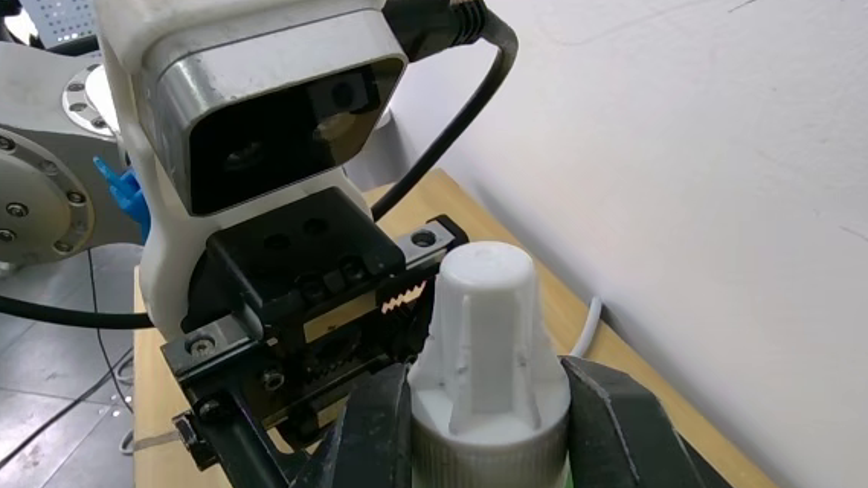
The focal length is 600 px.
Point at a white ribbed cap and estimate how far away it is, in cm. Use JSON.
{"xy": [490, 388], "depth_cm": 8.5}
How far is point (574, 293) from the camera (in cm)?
45.2
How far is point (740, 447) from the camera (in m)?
0.319
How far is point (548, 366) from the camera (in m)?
0.089
